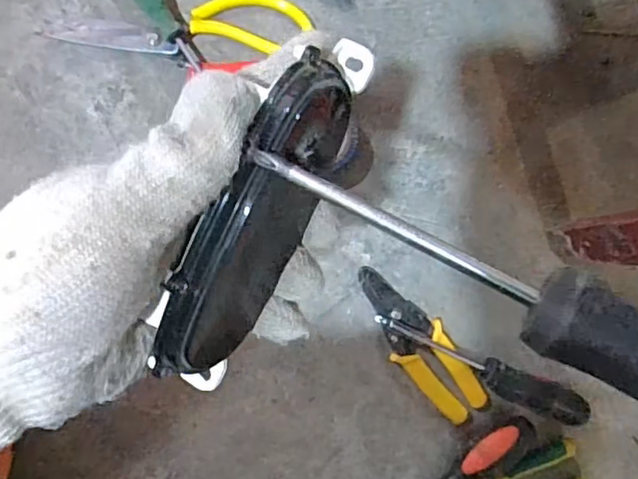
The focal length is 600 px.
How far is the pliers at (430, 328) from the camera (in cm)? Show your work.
Edges: (366, 265), (466, 422)
Physical size across the view ≈ 16.5 cm
Size in the image = √((466 - 366)² + (422 - 265)²) = 186 px
Depth = focal length × physical size / size in the image = 600 × 16.5 / 186 = 53.2 cm
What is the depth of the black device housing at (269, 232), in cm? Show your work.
Edges: (366, 46), (184, 380)
Physical size across the view ≈ 14.2 cm
Size in the image = √((366 - 184)² + (380 - 46)²) = 380 px
Depth = focal length × physical size / size in the image = 600 × 14.2 / 380 = 22.4 cm
